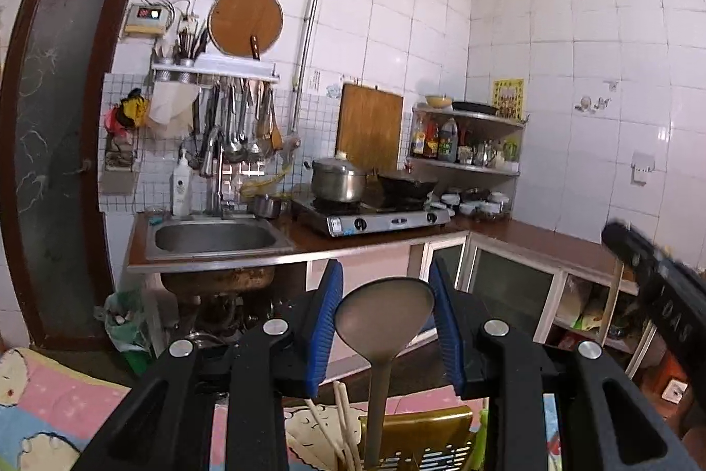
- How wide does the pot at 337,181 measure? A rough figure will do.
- Around 24 cm across.
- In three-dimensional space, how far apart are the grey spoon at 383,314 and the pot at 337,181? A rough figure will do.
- Somewhere around 122 cm.
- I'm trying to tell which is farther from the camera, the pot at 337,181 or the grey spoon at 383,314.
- Looks like the pot.
